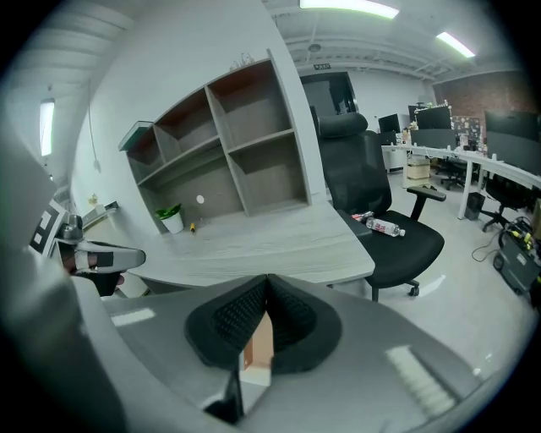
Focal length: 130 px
Looking at this photo, what's the depth of point [334, 199]? In centimetres, please. Use a full sentence.
By my estimate, point [334, 199] is 77.7 centimeters from the camera.
If you measured from the camera, would point [367, 140] or point [187, 159] be closer? Use a full sentence.
For point [367, 140] versus point [187, 159], closer to the camera is point [187, 159].
What is the depth value of point [229, 200]? In centimetres, please. Use a full sentence.
In camera coordinates, point [229, 200] has a depth of 65.7 centimeters.
